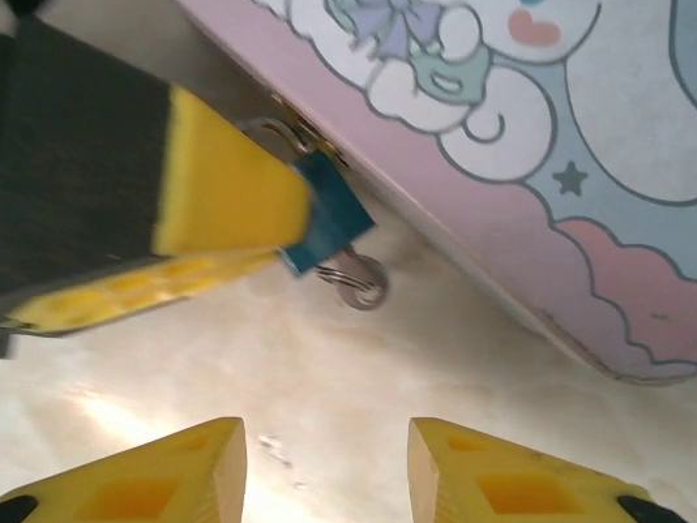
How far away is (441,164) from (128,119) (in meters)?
0.06

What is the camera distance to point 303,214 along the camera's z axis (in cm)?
12.2

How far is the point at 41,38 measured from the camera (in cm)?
9.3

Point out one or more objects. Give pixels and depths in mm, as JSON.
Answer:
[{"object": "padlock", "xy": [326, 211], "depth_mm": 123}]

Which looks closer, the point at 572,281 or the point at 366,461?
the point at 572,281

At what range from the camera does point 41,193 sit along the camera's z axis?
0.285ft

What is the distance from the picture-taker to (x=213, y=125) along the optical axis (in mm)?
101

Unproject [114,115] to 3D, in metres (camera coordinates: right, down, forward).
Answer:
(-0.044, -0.028, 0.094)

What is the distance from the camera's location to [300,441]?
0.559 feet

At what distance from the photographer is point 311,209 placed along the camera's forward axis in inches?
4.83

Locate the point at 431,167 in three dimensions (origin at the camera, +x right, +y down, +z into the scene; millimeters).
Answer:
(15, -18, 96)

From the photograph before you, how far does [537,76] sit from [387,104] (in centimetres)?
2.7

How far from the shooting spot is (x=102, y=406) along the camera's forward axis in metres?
0.18

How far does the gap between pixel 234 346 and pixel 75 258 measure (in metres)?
0.09

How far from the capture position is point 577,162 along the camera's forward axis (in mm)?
92

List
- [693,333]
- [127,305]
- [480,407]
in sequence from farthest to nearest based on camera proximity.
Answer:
[480,407]
[127,305]
[693,333]

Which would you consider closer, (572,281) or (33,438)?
(572,281)
